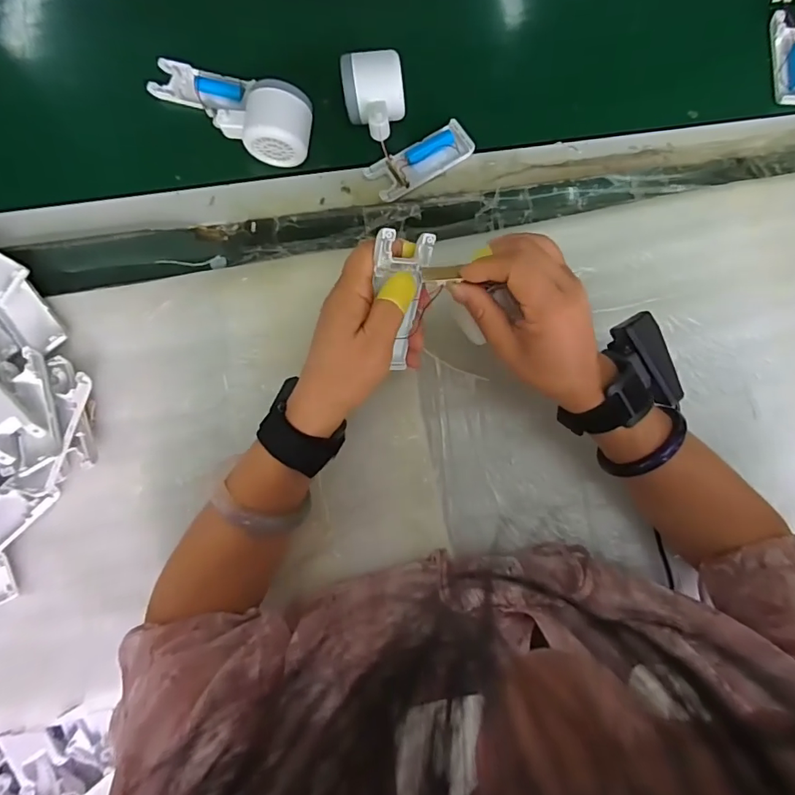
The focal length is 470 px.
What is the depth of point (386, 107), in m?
0.419
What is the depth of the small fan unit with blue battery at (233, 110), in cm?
46.8
